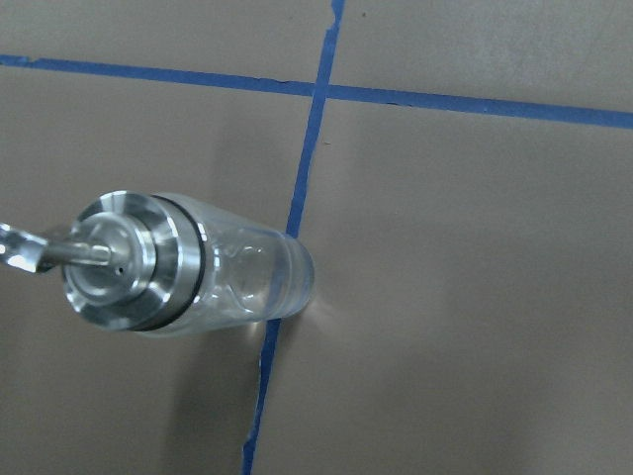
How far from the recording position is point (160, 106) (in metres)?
0.36

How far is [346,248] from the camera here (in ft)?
1.04

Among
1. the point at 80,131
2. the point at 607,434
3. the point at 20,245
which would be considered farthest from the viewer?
the point at 80,131

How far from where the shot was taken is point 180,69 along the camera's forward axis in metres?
0.36

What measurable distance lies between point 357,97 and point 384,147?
1.65 inches

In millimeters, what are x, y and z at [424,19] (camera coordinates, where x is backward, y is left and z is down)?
(-316, -74, -150)

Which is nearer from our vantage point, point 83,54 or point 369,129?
point 369,129

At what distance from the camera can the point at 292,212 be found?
0.33 metres

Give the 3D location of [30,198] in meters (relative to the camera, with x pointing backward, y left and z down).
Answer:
(-0.384, 0.242, -0.032)

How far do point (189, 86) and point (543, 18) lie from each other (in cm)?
25.5

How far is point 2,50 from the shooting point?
40.6 cm

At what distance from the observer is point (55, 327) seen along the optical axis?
36.8 centimetres

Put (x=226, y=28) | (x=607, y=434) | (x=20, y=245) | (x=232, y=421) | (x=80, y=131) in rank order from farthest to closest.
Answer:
1. (x=80, y=131)
2. (x=226, y=28)
3. (x=232, y=421)
4. (x=607, y=434)
5. (x=20, y=245)

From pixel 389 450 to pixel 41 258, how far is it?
24.8 cm

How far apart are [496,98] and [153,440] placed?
1.123 feet

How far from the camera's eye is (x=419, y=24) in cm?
31.7

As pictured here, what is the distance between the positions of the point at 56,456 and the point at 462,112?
39.9 centimetres

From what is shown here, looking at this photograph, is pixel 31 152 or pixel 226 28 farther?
pixel 31 152

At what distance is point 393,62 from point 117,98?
0.728 ft

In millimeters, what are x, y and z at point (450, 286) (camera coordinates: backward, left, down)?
(-298, -86, 33)

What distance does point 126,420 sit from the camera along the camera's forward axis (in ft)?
1.14

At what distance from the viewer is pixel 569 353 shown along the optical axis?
0.913 feet
